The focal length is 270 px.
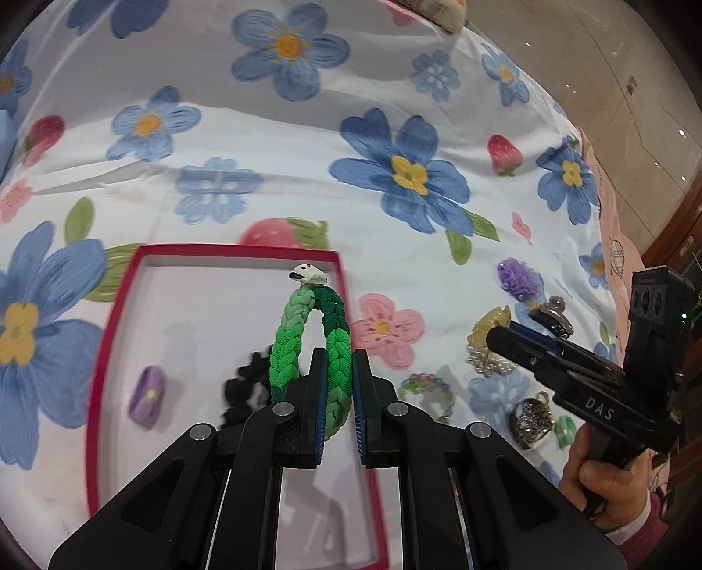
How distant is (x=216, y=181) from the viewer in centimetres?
29.8

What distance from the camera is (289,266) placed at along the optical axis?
27.4cm

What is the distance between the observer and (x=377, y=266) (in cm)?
30.3

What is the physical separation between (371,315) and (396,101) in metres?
0.38

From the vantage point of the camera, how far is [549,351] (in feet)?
0.43

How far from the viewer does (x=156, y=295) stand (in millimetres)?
220

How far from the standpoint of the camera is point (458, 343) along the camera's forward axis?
27.4 cm

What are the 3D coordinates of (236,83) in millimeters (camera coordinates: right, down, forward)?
(-146, -294, 284)

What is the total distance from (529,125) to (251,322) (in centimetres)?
72.7

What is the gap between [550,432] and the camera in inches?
8.97

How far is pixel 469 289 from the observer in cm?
33.0

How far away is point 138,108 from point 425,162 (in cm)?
50.5

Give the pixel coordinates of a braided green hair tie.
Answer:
[338,351]

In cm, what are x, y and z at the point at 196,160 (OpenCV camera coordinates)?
(-18.7, -16.9, 29.3)

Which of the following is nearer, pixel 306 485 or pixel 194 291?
pixel 306 485

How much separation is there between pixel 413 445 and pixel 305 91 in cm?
43.3

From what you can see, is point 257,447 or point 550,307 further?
point 550,307

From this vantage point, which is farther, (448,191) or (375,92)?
(448,191)
